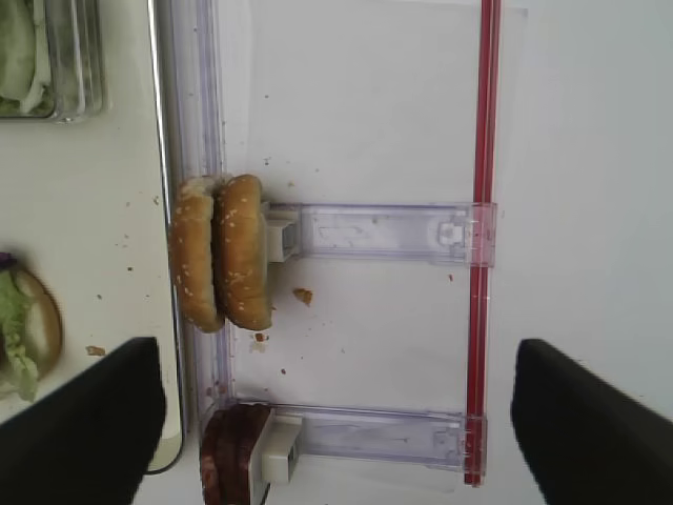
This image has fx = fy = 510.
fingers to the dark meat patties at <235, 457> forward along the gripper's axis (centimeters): 12.9
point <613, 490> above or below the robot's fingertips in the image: below
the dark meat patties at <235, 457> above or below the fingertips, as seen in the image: below
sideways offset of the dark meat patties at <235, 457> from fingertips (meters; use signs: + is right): -0.059
